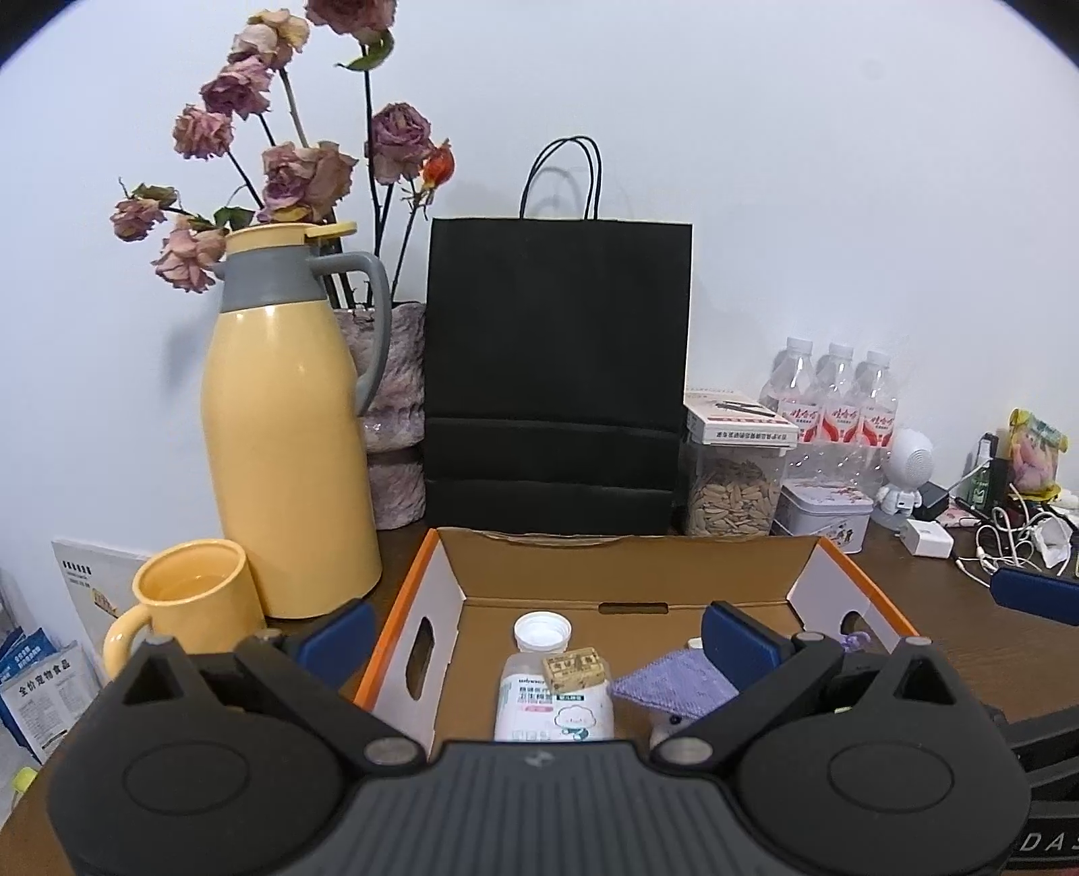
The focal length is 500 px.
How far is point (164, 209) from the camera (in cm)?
37.0
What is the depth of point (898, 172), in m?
0.45
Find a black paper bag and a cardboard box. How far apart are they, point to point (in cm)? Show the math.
Black paper bag: at (556, 357), depth: about 47.3 cm
Cardboard box: at (634, 597), depth: about 41.2 cm
Difference across the image: about 22.7 cm
Depth difference = 47.3 - 41.2 = 6.1 cm
Straight-line distance = sqrt(difference across the image^2 + depth difference^2) = sqrt(22.7^2 + 6.1^2) = 23.5 cm
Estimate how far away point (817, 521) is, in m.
0.49
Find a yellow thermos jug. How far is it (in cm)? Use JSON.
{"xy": [282, 393], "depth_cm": 32.7}
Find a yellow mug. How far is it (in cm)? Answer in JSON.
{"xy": [193, 612], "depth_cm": 27.1}
